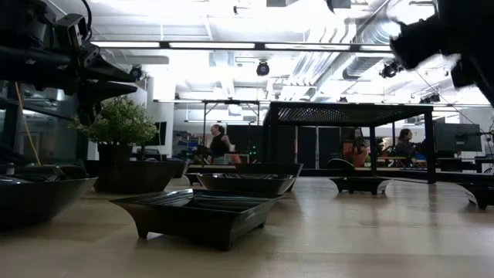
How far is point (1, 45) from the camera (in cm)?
38.0
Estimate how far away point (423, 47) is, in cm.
30.7
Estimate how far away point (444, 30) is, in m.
0.282
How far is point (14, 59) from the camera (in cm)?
37.6
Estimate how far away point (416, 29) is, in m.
0.290
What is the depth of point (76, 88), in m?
0.421
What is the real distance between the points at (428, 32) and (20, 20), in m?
0.570
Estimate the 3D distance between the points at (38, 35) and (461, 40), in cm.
57.7
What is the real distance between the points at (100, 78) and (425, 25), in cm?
45.4
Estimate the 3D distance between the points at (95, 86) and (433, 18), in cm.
50.0
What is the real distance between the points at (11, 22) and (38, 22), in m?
0.035
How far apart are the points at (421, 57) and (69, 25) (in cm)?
46.7
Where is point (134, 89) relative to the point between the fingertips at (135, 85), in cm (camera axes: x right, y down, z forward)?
-0.3, 0.7, 0.4
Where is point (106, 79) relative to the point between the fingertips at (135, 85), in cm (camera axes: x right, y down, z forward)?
-3.2, -0.2, -3.0
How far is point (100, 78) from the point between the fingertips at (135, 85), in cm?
5.3
